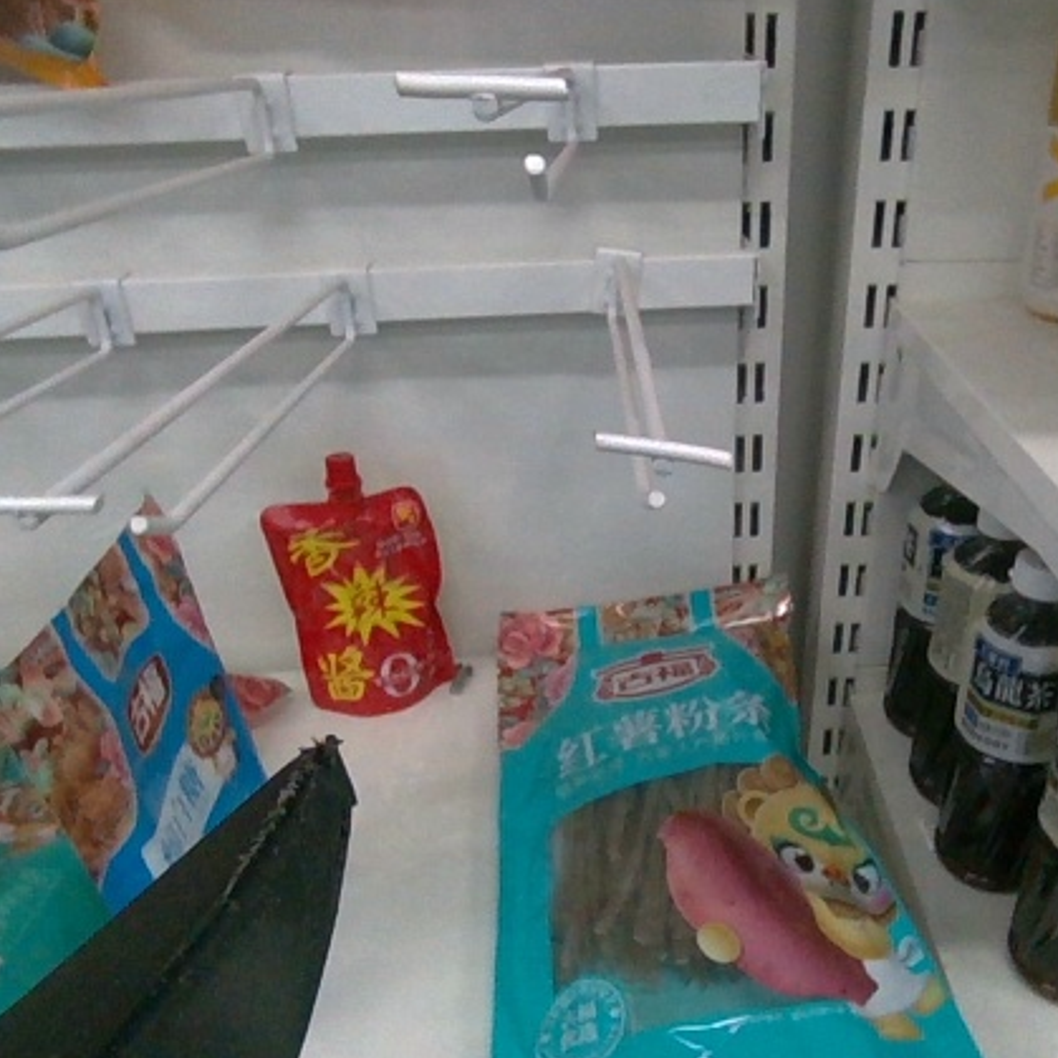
Does hugging the right side of the frame give less or more clearance from the red pouch than hugging the left side? Return JSON. -> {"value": "more"}
I want a half-size crop that includes the red pouch. Which half do I discard, left or right? Return JSON. -> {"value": "right"}
If the image were cropped to keep only x >= width / 2, would the teal noodle bag seen at (720, 970) be cut out? Return JSON. -> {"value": "no"}
Would the horizontal pixel coordinate of the centre be larger than that of the teal noodle bag seen at (720, 970)? Return JSON. -> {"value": "no"}
